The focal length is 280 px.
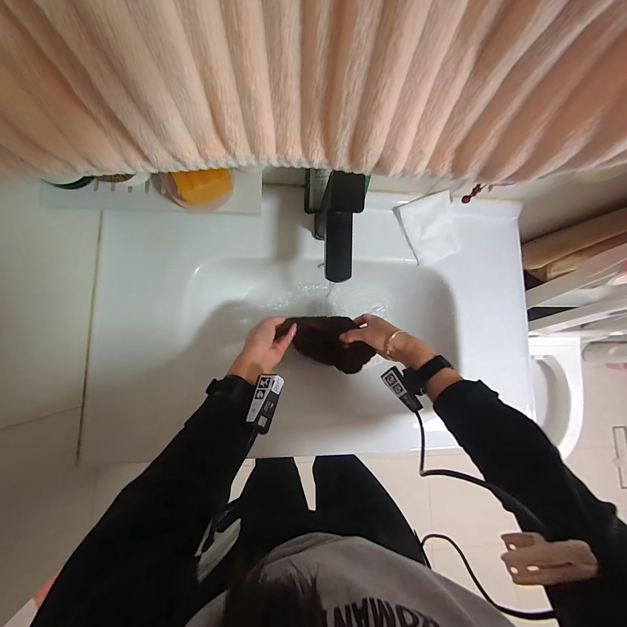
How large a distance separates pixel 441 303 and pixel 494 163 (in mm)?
449

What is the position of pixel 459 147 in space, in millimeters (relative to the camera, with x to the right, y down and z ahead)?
(77, -88, 147)

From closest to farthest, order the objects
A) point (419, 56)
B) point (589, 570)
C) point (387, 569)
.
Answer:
point (419, 56)
point (589, 570)
point (387, 569)

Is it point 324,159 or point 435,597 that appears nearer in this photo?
point 324,159

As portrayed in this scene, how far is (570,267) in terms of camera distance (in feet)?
2.134

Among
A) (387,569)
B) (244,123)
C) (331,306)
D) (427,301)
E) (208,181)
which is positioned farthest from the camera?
(331,306)

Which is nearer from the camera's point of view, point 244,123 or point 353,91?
point 353,91

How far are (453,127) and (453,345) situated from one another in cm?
47.9

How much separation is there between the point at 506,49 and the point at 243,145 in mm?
122

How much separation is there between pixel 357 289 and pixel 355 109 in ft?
1.699

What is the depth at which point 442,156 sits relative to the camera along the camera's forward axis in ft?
0.500

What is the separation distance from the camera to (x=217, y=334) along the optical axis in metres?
0.544

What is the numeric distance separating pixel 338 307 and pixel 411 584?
484mm

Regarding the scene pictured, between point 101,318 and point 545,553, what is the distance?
0.606 meters

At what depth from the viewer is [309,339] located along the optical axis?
0.577m

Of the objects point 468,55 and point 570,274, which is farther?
point 570,274

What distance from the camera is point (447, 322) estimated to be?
552mm

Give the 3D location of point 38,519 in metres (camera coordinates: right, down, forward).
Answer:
(-0.353, 0.265, 0.359)

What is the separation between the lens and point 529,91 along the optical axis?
0.119 meters

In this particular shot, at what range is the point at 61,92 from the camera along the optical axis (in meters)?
0.120

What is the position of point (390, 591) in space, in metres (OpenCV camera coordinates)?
(0.059, 0.214, 0.214)

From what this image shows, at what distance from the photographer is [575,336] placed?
0.973 meters

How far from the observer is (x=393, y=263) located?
1.896ft
